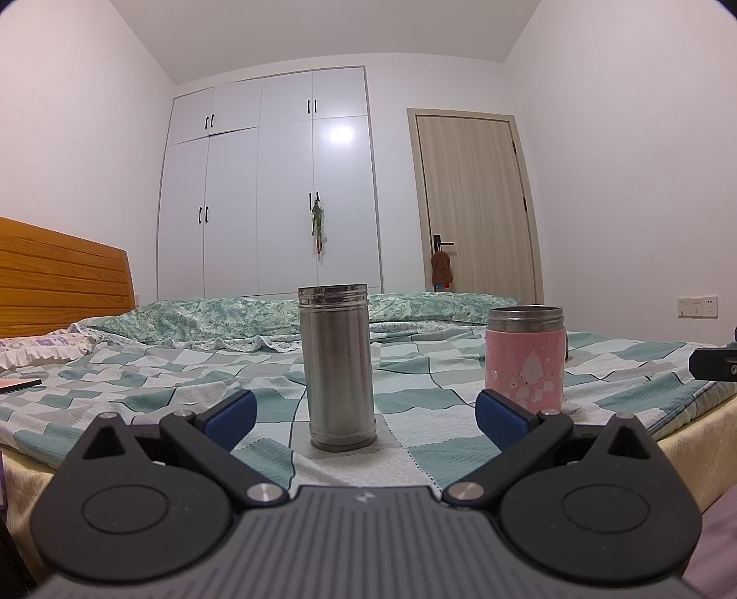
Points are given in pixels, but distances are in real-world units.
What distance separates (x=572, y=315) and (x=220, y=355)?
2207 millimetres

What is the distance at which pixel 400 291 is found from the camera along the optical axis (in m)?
2.392

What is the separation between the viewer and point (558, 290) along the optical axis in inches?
90.22

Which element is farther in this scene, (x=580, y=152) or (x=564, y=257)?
(x=564, y=257)

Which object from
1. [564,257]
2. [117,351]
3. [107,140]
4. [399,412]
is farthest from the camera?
[564,257]

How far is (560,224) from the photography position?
216.3 centimetres

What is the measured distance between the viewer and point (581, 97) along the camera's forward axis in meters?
1.570

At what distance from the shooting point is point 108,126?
1564 millimetres

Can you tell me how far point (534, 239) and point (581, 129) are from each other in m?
0.989

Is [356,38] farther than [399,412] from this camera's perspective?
Yes

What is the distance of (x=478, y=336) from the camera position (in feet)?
3.291

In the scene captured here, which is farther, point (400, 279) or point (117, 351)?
point (400, 279)

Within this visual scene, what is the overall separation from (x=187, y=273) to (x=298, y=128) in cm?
141.0

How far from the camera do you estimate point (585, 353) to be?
0.529 meters

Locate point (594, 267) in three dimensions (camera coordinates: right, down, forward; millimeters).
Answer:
(1434, -257, 1827)

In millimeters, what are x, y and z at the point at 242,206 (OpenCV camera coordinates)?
(-931, -756, 2370)

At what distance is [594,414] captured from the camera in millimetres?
262

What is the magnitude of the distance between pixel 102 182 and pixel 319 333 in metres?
2.280

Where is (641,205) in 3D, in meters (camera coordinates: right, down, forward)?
(1.431, -0.538, 1.315)

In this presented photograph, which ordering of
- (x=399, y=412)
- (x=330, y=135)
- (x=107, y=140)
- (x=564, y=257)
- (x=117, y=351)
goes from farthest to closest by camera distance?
(x=330, y=135), (x=564, y=257), (x=107, y=140), (x=117, y=351), (x=399, y=412)

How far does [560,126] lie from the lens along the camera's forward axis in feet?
6.260

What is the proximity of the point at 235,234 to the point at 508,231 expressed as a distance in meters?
2.054

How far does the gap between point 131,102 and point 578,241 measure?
3360mm
